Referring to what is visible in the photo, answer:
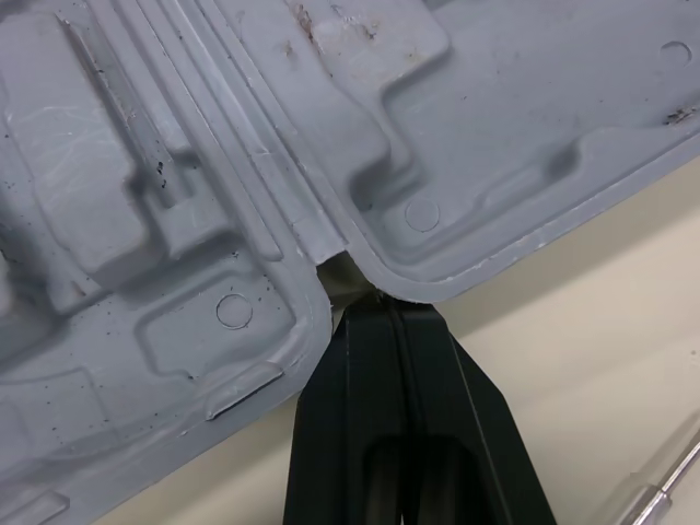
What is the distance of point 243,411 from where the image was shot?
83 millimetres

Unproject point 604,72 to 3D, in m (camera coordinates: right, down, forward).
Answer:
(0.064, -0.049, 0.104)

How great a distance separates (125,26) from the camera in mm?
98

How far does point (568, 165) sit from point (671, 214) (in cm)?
5.6

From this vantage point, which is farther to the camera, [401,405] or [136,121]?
[136,121]

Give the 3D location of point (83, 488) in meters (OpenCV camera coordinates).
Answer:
(-0.053, 0.043, 0.084)

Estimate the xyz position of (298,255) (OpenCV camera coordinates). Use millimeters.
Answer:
(-10, -3, 85)

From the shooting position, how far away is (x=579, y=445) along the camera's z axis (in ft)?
0.347

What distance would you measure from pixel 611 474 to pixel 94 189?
0.139 m

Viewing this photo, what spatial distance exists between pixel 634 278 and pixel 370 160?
0.084 metres

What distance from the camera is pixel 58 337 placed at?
97 mm

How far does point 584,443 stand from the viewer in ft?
0.348

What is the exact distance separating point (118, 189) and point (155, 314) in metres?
0.029

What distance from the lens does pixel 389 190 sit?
0.097m

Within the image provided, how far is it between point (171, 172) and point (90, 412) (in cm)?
5.7

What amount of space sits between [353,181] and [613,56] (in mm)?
75

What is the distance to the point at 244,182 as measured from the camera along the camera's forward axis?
0.287 ft

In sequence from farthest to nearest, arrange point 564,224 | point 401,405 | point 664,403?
1. point 664,403
2. point 564,224
3. point 401,405

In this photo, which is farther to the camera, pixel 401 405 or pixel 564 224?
pixel 564 224

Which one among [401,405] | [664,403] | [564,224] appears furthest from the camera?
[664,403]

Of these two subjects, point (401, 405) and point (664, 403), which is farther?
point (664, 403)

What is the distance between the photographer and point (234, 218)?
0.089m

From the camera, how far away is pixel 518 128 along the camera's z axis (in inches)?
4.01
